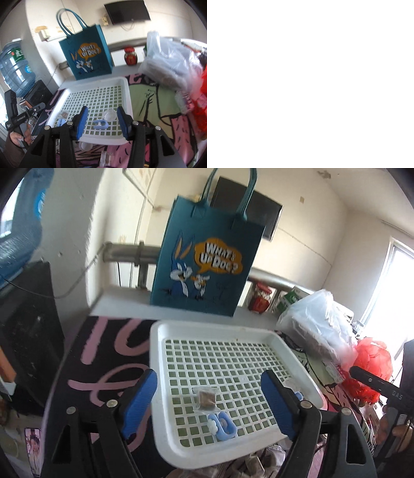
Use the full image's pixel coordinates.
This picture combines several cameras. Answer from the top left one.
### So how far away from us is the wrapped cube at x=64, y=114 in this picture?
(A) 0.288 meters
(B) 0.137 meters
A

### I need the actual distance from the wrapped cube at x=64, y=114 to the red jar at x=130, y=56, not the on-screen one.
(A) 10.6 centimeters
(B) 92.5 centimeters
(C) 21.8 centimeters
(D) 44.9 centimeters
D

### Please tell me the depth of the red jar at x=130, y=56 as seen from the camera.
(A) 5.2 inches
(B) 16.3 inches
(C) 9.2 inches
B

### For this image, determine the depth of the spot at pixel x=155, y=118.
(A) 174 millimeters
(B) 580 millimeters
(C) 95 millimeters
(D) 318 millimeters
A

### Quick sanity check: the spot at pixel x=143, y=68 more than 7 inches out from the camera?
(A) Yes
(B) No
A

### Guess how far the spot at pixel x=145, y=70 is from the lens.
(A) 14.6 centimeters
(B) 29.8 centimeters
B

